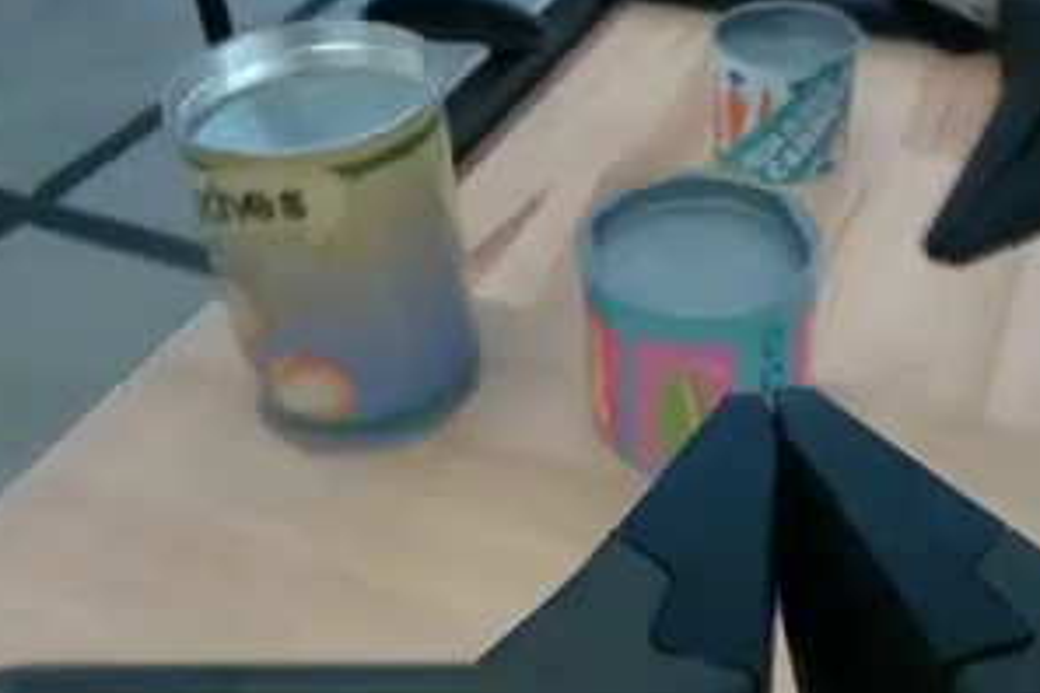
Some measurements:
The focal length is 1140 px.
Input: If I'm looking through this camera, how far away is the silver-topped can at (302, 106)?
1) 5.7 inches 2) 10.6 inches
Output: 2) 10.6 inches
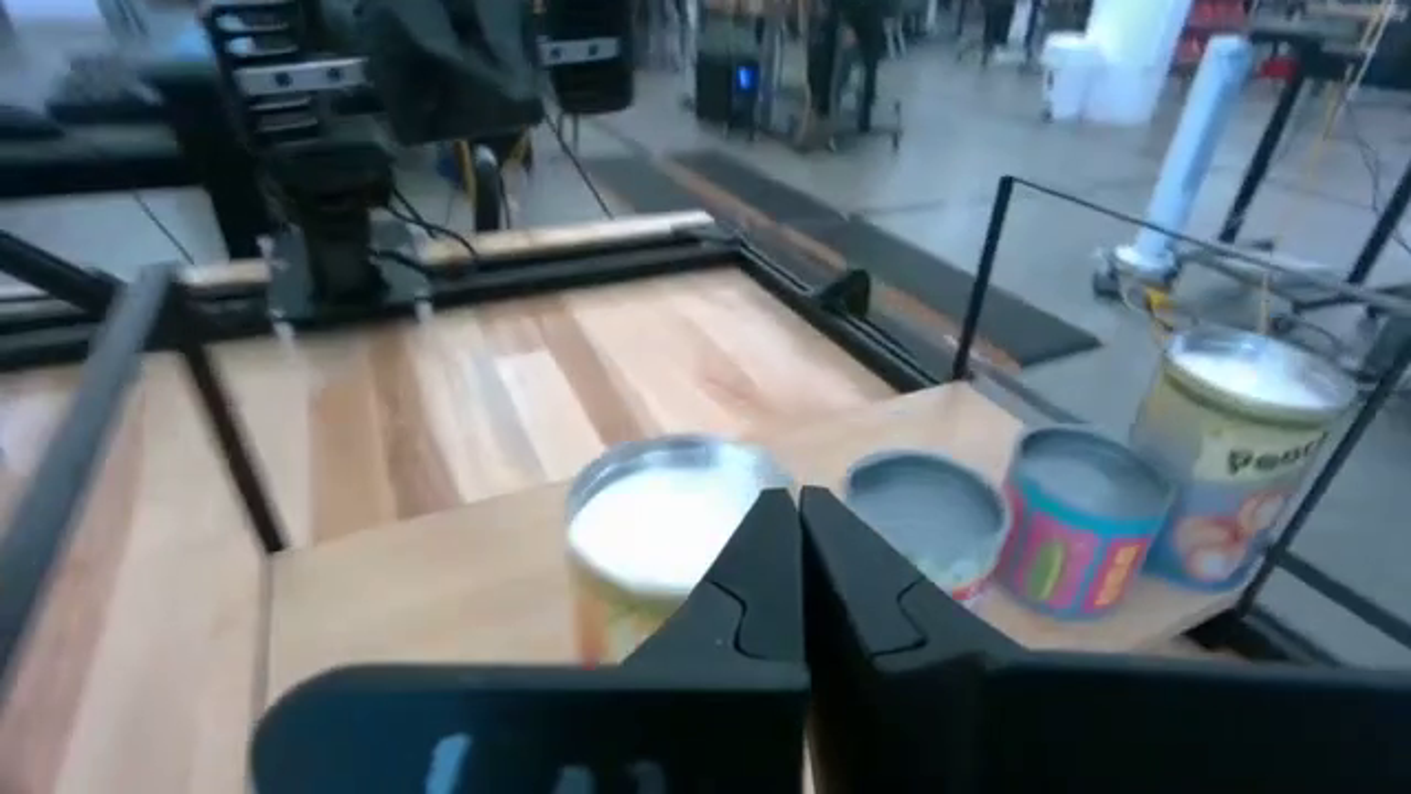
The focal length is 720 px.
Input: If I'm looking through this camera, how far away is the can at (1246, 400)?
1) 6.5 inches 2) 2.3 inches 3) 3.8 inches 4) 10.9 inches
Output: 4) 10.9 inches
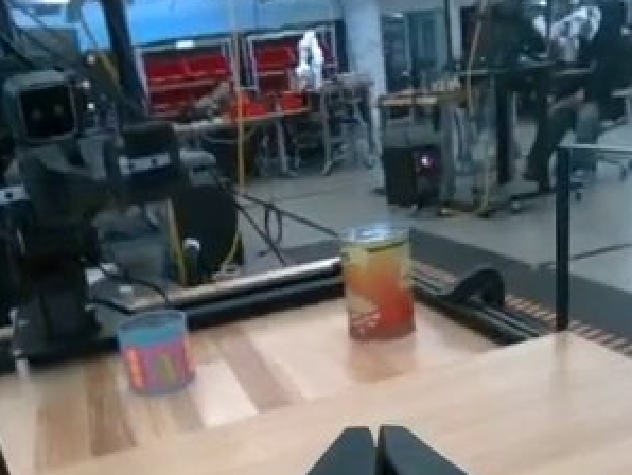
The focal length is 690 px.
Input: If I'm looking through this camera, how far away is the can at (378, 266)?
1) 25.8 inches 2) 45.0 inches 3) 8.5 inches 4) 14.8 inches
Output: 1) 25.8 inches
